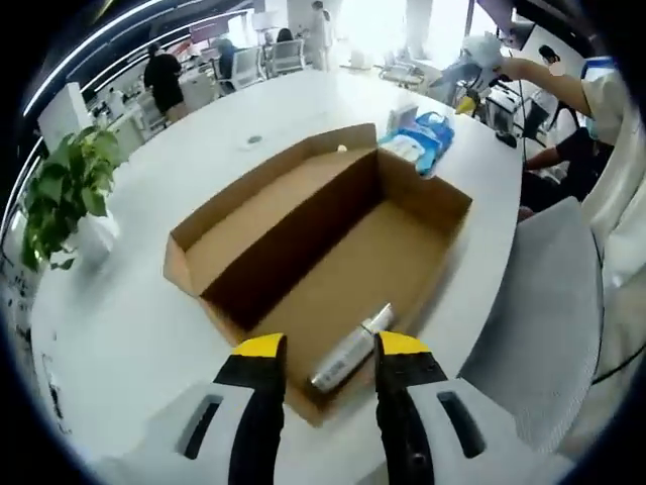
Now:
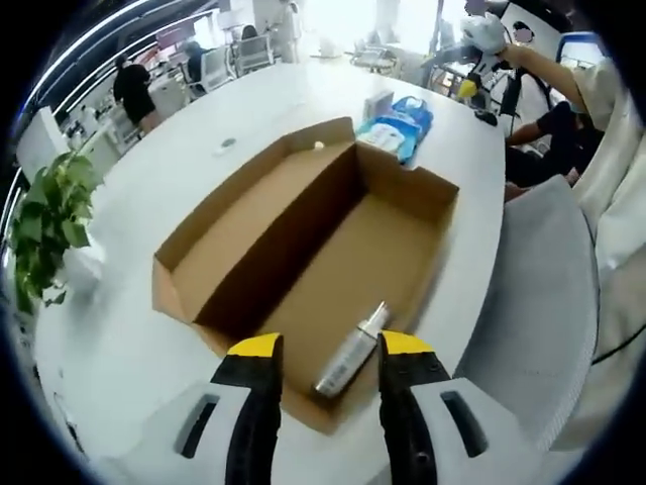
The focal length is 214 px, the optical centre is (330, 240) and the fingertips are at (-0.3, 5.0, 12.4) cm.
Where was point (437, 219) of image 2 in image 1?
[448, 228]
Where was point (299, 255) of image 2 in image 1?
[311, 251]
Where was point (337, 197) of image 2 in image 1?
[355, 199]
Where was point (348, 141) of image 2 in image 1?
[370, 148]
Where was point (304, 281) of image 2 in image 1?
[313, 276]
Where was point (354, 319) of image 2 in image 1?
[359, 317]
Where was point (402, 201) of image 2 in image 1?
[417, 209]
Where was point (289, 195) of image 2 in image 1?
[308, 190]
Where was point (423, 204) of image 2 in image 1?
[436, 213]
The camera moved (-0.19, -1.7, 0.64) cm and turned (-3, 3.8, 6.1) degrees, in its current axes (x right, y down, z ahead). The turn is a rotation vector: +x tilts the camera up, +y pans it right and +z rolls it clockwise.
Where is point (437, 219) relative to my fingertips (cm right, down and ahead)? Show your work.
Match in image 1: (448, 228)
Lens distortion: too large to triangulate
Depth ≈ 28.2 cm
Right of the camera ≈ 15.5 cm
Down from the camera ≈ -3.0 cm
From the fingertips = (right, down, depth) - fingertips = (15.5, -3.0, 28.2) - (-0.3, 5.0, 12.4) = (15.8, -8.0, 15.8) cm
Between the fingers? no
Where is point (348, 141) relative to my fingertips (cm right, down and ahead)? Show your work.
Match in image 1: (370, 148)
Lens distortion: small
With the camera's turn undone = (370, 148) rotated by (3, -3.8, -6.1) degrees = (346, 132)
Parallax in y = 132 - 141 = -9 px, too small to triangulate
Depth ≈ 27.6 cm
Right of the camera ≈ 2.5 cm
Down from the camera ≈ -13.8 cm
From the fingertips = (right, down, depth) - fingertips = (2.5, -13.8, 27.6) - (-0.3, 5.0, 12.4) = (2.8, -18.8, 15.2) cm
Between the fingers? no
